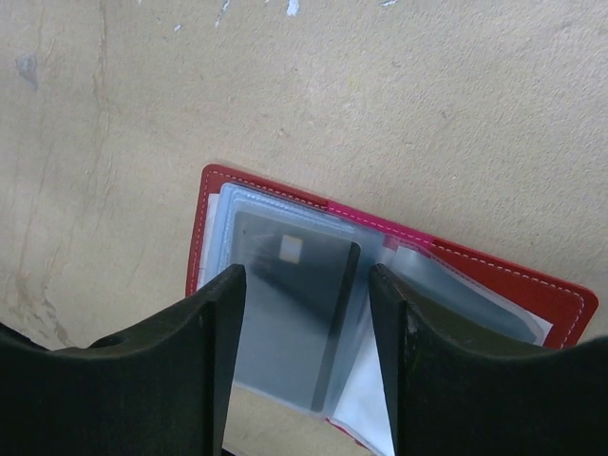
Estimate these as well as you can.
<question>Could you estimate how far point x=393, y=251 is from the camera in centimetres? Just the number.</question>
<answer>14.6</answer>
<question>How much farther from the viewer is point x=195, y=96 than point x=429, y=296 in centimetres? Just the number.</question>
<answer>2.4</answer>
<question>Can you measure point x=255, y=204 to point x=205, y=256 in centimetres? Just the number.</question>
<answer>4.2</answer>
<question>Is point x=205, y=256 nearer the camera than point x=453, y=225 is? Write 1 for yes and 0 for no.</question>
<answer>0</answer>
<question>Depth to point x=255, y=204, please. Measure in centimetres. Just the number.</question>
<answer>16.3</answer>
<question>what is distance of point x=482, y=276 to the camera
Measure in centimetres. Just the number.</question>
<answer>13.7</answer>
<question>how far point x=195, y=96 from point x=393, y=251
Measure in centimetres. Just the number.</question>
<answer>10.8</answer>
<question>What's the straight distance from point x=453, y=225 over to point x=482, y=276 in centimetres? Just the number.</question>
<answer>2.2</answer>
